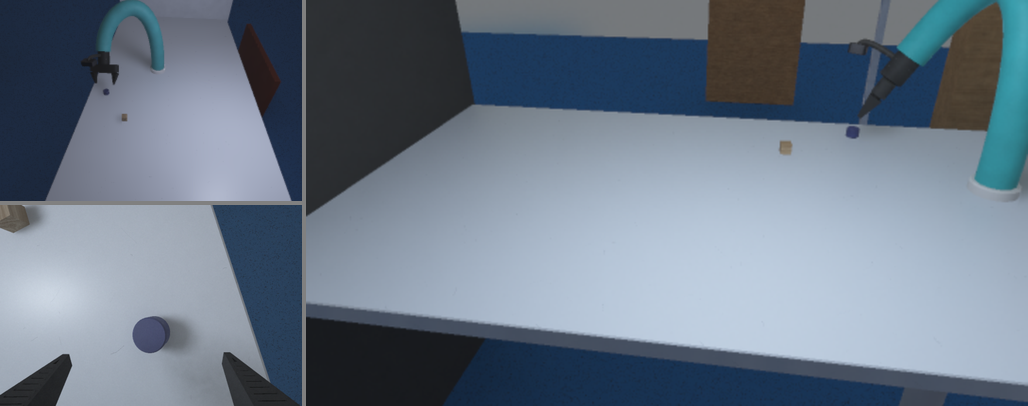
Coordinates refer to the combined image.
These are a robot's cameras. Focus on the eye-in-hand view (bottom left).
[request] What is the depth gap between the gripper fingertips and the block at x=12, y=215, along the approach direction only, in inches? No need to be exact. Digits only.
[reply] 5
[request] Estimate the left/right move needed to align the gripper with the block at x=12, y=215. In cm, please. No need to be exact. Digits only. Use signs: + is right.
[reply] -14
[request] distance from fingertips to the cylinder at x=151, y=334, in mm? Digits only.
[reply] 35
